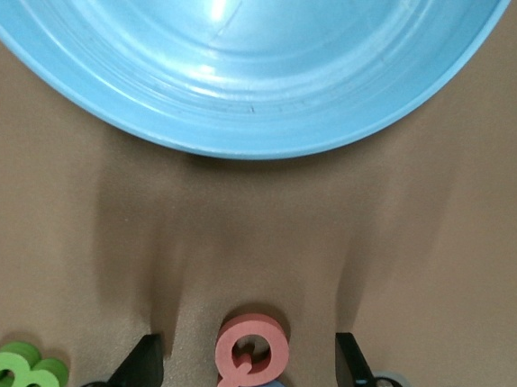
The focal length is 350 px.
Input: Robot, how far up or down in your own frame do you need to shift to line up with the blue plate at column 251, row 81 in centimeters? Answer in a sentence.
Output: It's 11.5 centimetres up.
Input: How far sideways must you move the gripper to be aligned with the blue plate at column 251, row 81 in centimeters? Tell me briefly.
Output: Close to 0.3 centimetres to the right.
